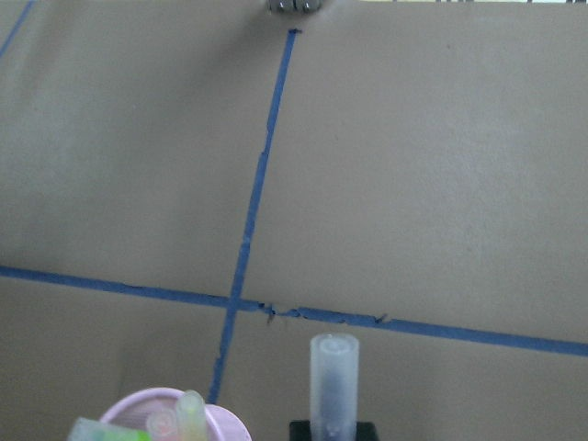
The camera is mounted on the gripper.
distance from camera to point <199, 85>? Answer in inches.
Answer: Roughly 20.0 inches from the viewpoint.
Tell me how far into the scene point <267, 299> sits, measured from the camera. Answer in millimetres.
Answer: 379 millimetres or so.
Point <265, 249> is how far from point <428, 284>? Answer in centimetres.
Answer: They're about 15.0 centimetres apart.
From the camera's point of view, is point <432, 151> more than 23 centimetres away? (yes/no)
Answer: yes
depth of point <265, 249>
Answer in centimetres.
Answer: Roughly 40.2 centimetres from the viewpoint.
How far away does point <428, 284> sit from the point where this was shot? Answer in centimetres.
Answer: 36.9 centimetres.
